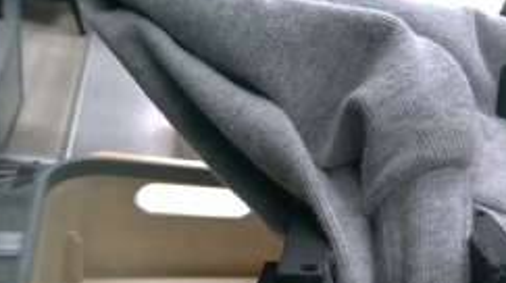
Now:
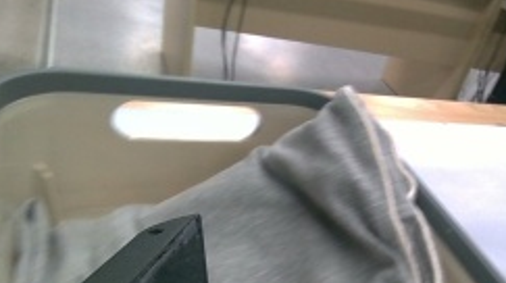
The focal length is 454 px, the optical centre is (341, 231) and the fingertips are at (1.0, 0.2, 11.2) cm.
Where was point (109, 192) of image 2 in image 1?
[127, 261]
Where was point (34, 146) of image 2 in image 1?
[71, 216]
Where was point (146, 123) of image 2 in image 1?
[162, 201]
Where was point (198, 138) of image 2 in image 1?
[205, 214]
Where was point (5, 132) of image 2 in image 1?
[53, 204]
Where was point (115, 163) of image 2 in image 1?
[135, 234]
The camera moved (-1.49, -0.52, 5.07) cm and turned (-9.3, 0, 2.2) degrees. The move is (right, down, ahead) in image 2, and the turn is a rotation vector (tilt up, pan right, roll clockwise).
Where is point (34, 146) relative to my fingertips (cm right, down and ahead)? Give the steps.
Same point in image 1: (71, 216)
Lens distortion: small
With the camera's turn undone = (71, 216) rotated by (9.3, 0, -2.2) degrees = (65, 152)
Parallax in x = 65 - 34 = 31 px
Pixels from centre = 65 - 341 = -276 px
Depth = (focal length * move right - pixels from centre * move ahead) / parallax = (454 * (-1.49) - (-276) * 5.07) / 31 = (-676.46 - (-1399.32)) / 31 = 722.86 / 31 = 23.3 cm
Right of the camera ≈ -15.9 cm
Down from the camera ≈ -4.4 cm
From the fingertips = (right, down, depth) - fingertips = (-15.9, -4.4, 23.3) - (1.0, 0.2, 11.2) = (-16.9, -4.6, 12.1) cm
Between the fingers? no
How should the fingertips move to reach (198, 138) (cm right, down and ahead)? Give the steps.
Same point in image 1: (205, 214)
Lens distortion: small
With the camera's turn undone = (205, 214) rotated by (9.3, 0, -2.2) degrees = (200, 145)
Parallax in y = 145 - 138 = 7 px, too small to triangulate
Estimated depth ≈ 27.8 cm
Right of the camera = (x - centre x) * depth / focal length = (198 - 341) * 27.8 / 454 = -8.8 cm
Down from the camera = (y - centre y) * depth / focal length = (138 - 231) * 27.8 / 454 = -5.7 cm
From the fingertips = (right, down, depth) - fingertips = (-8.8, -5.7, 27.8) - (1.0, 0.2, 11.2) = (-9.8, -5.9, 16.6) cm
Between the fingers? no
